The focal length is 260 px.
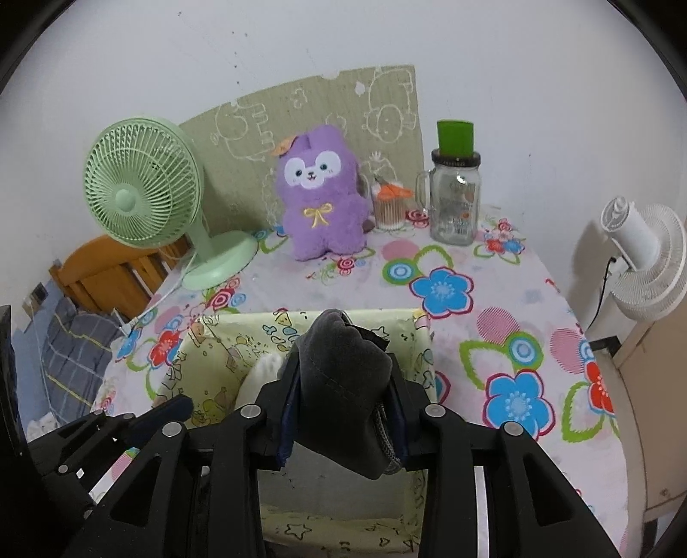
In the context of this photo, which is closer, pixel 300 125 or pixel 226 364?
pixel 226 364

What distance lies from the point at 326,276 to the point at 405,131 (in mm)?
287

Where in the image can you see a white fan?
(644, 258)

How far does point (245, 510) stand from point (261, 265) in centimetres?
42.5

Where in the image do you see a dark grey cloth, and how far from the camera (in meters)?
(344, 386), 0.088 meters

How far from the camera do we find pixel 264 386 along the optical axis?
0.304 ft

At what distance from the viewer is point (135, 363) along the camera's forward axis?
0.315 meters

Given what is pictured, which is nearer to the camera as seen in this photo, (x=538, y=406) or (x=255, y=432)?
(x=255, y=432)

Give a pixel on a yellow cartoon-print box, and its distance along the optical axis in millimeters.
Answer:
(241,320), 203 millimeters

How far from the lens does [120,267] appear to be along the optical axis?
60.5 cm

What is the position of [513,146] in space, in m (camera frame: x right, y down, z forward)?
(0.324, -0.279, 0.364)

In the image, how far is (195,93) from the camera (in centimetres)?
33.4

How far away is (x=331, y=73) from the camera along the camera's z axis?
0.323 m

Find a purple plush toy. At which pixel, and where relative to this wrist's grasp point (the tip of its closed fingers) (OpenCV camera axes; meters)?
(322, 193), offset (-0.029, -0.182, 0.237)

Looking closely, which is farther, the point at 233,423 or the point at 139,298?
the point at 139,298

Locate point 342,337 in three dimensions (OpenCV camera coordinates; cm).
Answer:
(0.0, 1.5, 9.3)

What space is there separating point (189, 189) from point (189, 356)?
0.232 m

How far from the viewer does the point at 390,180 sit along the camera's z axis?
45.2 centimetres

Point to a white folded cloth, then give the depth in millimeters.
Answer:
[262, 374], 244 millimeters

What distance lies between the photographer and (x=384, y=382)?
3.60 inches

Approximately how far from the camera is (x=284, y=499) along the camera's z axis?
0.168 metres

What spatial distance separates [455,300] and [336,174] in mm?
243
